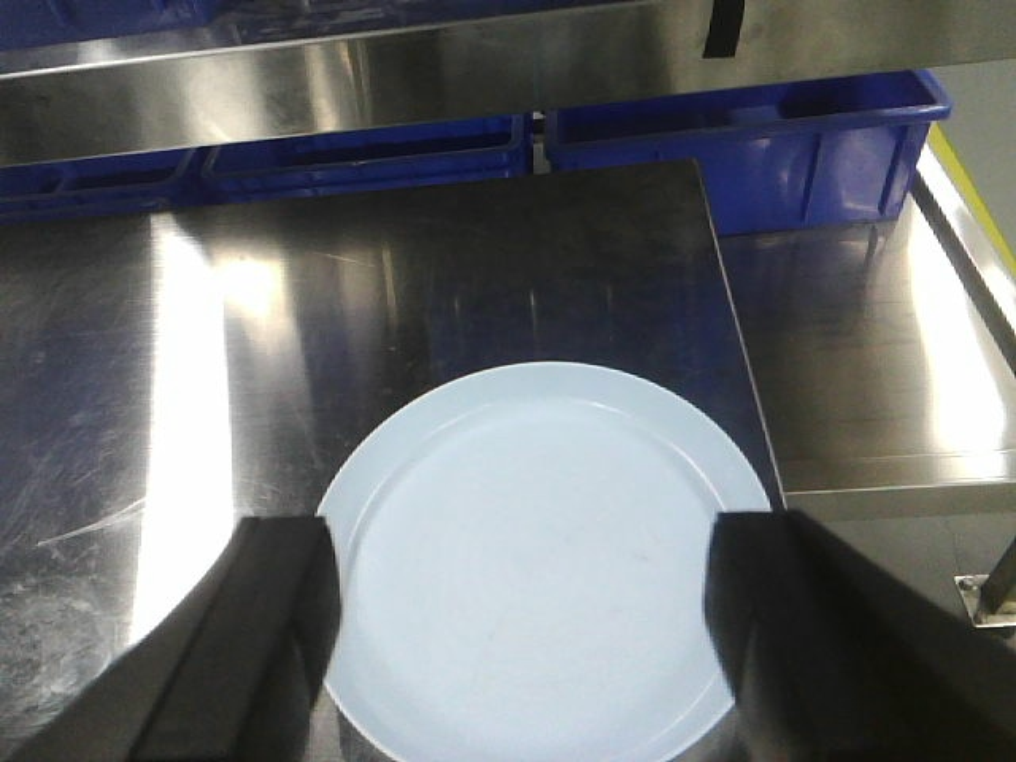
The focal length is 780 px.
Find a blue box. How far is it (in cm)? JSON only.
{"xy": [305, 157], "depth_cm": 108.4}
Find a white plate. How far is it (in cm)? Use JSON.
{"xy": [519, 523], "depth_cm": 33.4}
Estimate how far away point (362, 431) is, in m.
0.383
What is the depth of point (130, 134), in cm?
49.3
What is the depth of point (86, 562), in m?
0.347
